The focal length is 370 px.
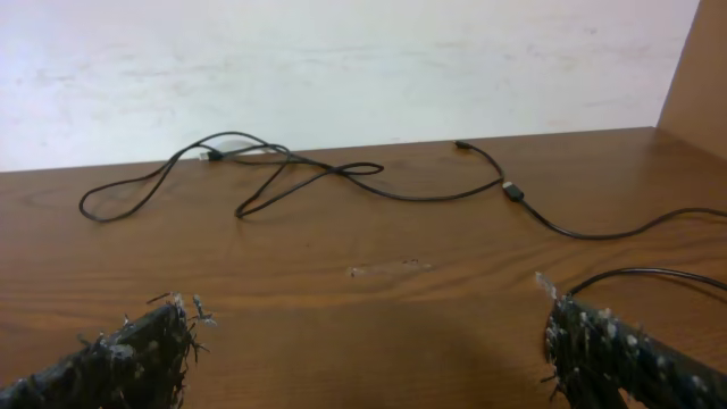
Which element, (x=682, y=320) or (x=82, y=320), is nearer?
(x=682, y=320)

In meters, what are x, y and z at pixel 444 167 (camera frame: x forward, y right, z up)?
(0.538, 0.123, 0.051)

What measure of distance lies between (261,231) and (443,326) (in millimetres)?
230

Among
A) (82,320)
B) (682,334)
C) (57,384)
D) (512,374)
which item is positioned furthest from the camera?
(82,320)

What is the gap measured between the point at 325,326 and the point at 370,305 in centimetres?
4.4

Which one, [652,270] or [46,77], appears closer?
[652,270]

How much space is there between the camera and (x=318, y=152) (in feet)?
1.97

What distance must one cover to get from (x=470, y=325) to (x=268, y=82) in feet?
1.46

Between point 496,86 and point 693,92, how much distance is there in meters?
0.30

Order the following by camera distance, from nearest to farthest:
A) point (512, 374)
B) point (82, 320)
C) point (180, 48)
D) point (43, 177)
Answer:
1. point (512, 374)
2. point (82, 320)
3. point (180, 48)
4. point (43, 177)

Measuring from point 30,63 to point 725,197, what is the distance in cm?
93.8

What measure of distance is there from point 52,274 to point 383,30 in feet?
1.64

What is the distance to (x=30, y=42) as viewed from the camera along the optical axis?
512 millimetres

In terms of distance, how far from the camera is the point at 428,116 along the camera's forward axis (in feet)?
1.96

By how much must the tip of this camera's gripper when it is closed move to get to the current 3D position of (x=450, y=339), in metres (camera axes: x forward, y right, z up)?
(0.193, 0.071, -0.072)

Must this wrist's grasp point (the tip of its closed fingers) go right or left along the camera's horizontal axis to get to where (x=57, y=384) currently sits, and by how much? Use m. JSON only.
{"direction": "left", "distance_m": 0.051}

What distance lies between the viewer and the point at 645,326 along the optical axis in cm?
28.8

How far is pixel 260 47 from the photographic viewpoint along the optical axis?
20.86 inches

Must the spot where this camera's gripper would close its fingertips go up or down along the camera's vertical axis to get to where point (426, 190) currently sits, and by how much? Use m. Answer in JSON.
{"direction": "up", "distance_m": 0.051}

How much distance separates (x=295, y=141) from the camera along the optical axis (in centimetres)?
60.5

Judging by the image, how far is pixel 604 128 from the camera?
0.63 meters

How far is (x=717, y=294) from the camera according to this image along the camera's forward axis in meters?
0.31

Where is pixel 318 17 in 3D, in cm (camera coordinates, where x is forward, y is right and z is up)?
(51.5, -5.8, 26.0)

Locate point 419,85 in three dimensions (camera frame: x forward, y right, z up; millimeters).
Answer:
(571, 92, 181)

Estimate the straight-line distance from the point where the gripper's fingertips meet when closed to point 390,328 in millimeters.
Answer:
216

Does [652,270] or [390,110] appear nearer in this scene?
[652,270]

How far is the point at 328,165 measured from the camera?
563mm
